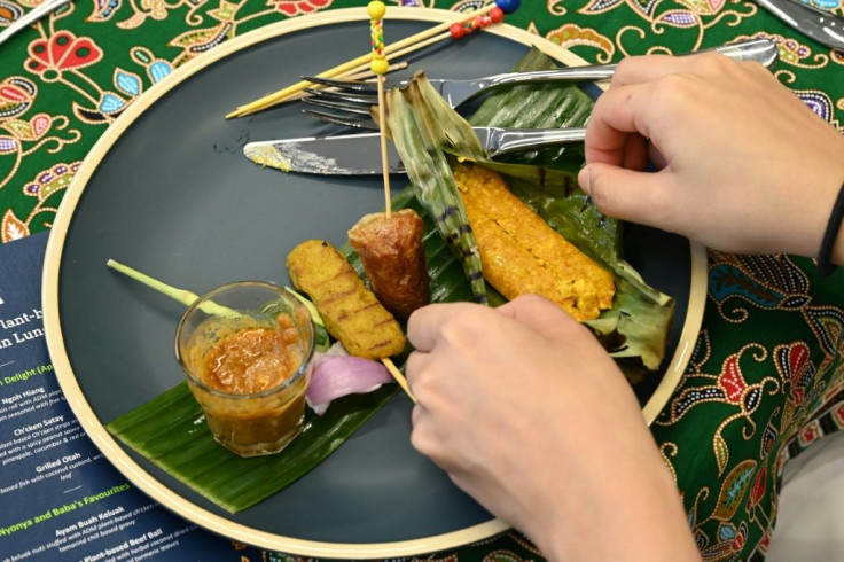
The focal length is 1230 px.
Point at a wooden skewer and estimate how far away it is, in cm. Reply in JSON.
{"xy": [384, 149], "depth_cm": 48.8}
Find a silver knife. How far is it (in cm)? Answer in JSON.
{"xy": [369, 150], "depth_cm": 54.0}
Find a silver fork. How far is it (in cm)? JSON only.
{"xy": [474, 87], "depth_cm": 55.0}
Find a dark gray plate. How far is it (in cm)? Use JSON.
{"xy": [247, 233], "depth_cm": 52.5}
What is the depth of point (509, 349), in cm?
41.4
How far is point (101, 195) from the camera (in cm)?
52.3
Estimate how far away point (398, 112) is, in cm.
53.8
